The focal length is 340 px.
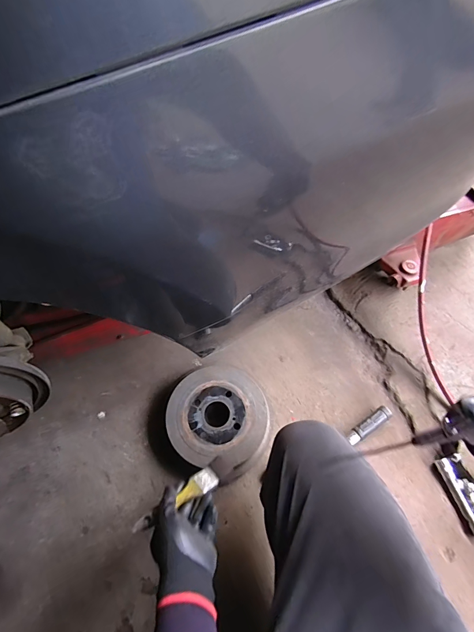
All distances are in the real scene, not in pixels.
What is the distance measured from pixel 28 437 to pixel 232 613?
1.748ft

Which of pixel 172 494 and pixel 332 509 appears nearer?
pixel 332 509

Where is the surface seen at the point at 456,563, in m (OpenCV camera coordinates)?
(0.414, 0.466, 0.639)

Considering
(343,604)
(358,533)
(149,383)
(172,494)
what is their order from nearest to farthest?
1. (343,604)
2. (358,533)
3. (172,494)
4. (149,383)

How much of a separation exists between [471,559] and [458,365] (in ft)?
1.280

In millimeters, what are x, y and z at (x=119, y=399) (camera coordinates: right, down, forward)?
(-270, 192, 778)

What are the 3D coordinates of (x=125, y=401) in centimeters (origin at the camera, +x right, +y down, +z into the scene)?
(-25.6, 19.7, 77.7)

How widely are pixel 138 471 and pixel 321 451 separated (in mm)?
419

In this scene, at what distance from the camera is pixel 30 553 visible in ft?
2.093

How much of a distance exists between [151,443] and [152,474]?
0.203ft

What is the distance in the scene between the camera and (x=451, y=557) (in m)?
0.643

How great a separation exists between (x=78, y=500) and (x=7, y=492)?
5.79 inches

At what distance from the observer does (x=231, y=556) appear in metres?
0.634

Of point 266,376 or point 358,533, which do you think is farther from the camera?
point 266,376

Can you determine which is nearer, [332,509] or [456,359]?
[332,509]

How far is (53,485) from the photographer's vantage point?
0.698 metres

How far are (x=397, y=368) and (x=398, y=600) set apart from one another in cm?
53.0

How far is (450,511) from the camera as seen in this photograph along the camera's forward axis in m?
0.677

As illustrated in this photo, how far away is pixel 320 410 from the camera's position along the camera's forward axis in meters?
0.773

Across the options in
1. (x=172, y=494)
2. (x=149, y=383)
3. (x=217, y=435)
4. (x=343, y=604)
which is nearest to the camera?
(x=343, y=604)

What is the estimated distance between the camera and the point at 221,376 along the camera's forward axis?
76.0cm

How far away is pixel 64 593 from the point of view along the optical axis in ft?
2.021

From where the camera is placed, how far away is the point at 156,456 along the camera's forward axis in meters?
0.723
